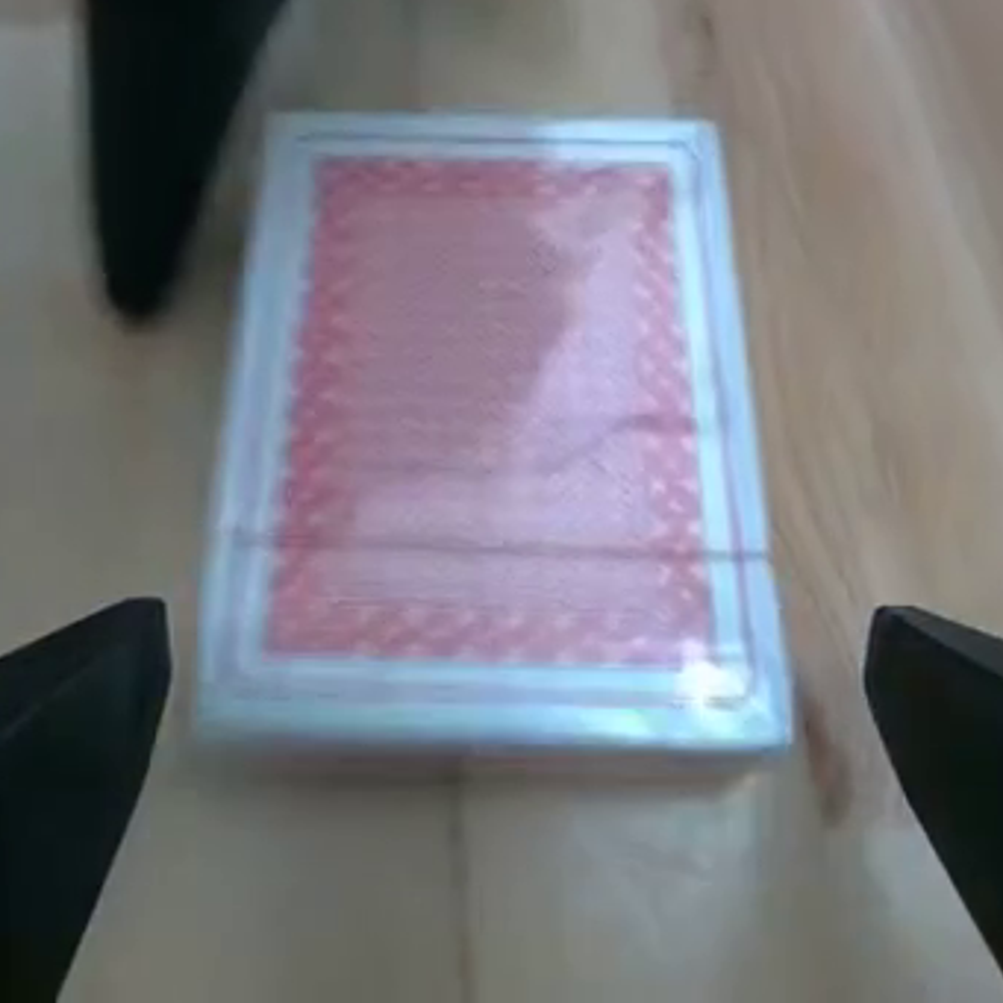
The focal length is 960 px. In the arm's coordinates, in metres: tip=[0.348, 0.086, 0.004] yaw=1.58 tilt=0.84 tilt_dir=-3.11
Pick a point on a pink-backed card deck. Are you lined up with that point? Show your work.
Pink-backed card deck: at (495, 427)
Where the gripper would land, going straight down: (525, 641)
Error right in the image ~ -0.003 m
Error up in the image ~ 0.027 m
Image right, in the arm's axes = (cos(yaw), sin(yaw)) = (cos(1.58), sin(1.58)) = (-0.009, 1.000)
Image up, in the arm's axes = (-sin(yaw), cos(yaw)) = (-1.000, -0.009)
Move = error right * image right + error up * image up = -0.003 * (-0.009, 1.000) + 0.027 * (-1.000, -0.009) = (-0.027, -0.003) m
Goal = tip + move = (0.348, 0.086) + (-0.027, -0.003) = (0.321, 0.083) m
Distance to move = sqrt((-0.027)**2 + (-0.003)**2) = 0.027 m
Lined up (within 0.02 m)? 0.027 >= 0.02, so no
